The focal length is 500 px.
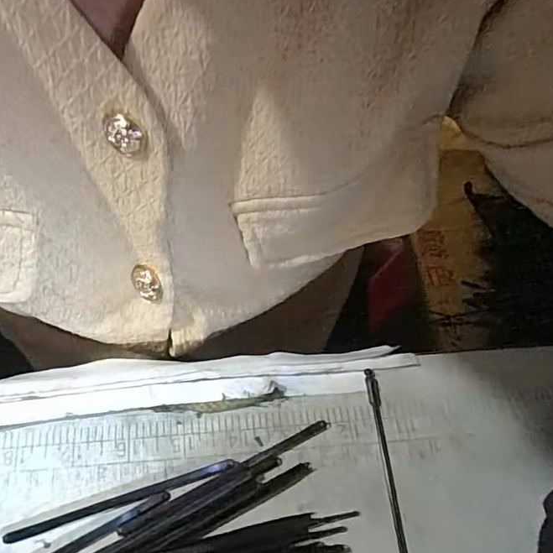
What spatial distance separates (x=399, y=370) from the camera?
247mm

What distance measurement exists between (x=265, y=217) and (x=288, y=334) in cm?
17.0

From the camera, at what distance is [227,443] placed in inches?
8.99

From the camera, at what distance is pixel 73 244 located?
0.695ft

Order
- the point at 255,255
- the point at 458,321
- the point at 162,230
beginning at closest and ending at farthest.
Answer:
the point at 162,230 → the point at 255,255 → the point at 458,321

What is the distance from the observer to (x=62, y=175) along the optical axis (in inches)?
7.79

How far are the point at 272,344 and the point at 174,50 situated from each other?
0.244 m

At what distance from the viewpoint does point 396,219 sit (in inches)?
9.24

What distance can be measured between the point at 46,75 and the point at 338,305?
269 mm

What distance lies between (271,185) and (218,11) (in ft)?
0.231

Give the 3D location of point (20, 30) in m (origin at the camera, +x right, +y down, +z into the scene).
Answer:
(-0.085, -0.081, 0.159)

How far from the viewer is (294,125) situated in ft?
0.630

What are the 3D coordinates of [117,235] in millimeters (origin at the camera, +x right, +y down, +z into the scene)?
(-73, -19, 223)

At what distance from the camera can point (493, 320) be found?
19.00 inches

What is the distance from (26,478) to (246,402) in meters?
0.103

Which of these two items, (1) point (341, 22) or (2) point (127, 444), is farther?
(2) point (127, 444)

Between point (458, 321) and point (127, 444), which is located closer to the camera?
point (127, 444)

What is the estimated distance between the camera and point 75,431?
0.740ft

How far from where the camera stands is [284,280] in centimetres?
27.1

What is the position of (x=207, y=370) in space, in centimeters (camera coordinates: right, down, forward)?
(-3.3, 4.4, 23.6)

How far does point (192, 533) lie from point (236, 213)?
139mm

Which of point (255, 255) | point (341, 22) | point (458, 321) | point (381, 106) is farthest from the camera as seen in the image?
point (458, 321)
